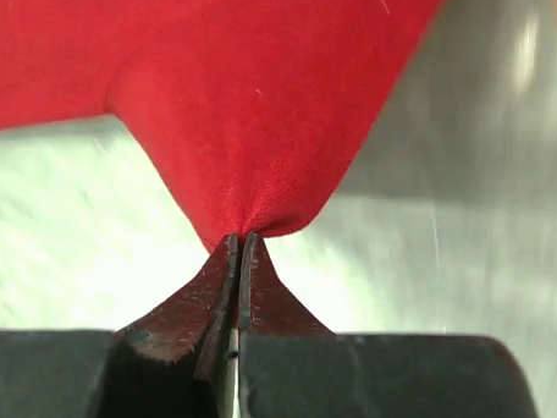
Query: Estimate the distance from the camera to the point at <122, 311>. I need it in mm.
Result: 367 millimeters
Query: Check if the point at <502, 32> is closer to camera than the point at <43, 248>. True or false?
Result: true
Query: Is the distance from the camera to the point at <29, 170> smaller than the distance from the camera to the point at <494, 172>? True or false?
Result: false
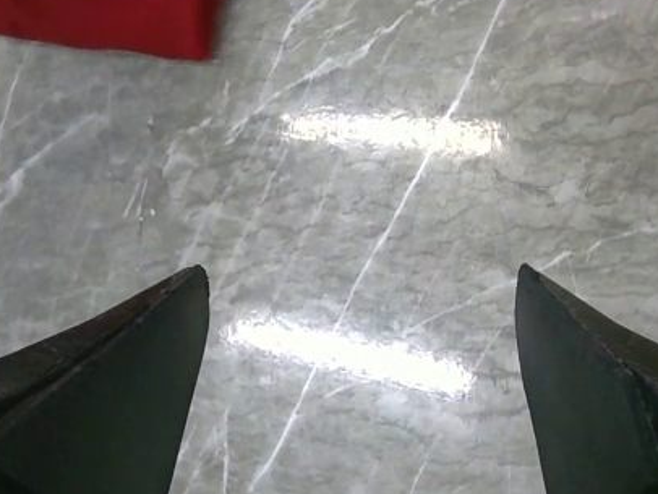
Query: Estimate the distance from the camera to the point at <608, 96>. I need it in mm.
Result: 280 millimeters
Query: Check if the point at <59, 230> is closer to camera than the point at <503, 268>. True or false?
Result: false
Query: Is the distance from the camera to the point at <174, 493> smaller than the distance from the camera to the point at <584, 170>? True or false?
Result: false
